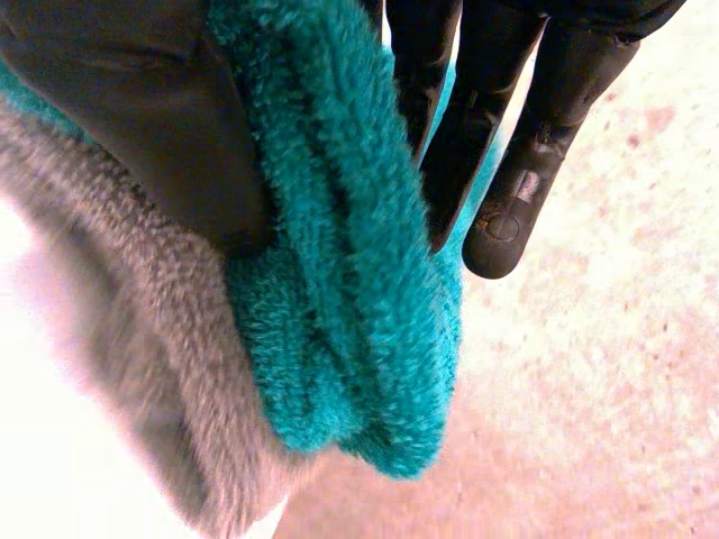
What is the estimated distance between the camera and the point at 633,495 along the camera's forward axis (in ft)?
1.998

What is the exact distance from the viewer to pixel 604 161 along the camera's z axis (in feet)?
1.590

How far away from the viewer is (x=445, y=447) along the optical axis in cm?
65.6

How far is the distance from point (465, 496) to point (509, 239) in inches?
26.64

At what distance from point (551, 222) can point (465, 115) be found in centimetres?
43.8

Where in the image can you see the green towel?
(338, 258)

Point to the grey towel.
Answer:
[136,383]

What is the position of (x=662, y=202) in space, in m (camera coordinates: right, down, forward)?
(0.338, -0.070, 0.484)

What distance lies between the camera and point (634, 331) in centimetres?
53.6

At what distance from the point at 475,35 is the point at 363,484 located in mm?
737

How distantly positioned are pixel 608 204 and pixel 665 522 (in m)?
0.464

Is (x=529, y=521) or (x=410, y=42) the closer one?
(x=410, y=42)

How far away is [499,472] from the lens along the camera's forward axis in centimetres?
64.9

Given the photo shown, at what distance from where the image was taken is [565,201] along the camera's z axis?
0.508 meters

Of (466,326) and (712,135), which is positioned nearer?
(712,135)

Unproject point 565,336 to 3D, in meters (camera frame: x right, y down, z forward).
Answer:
(0.266, 0.089, 0.559)

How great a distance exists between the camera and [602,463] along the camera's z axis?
604 millimetres

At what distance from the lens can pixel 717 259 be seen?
48.9 cm
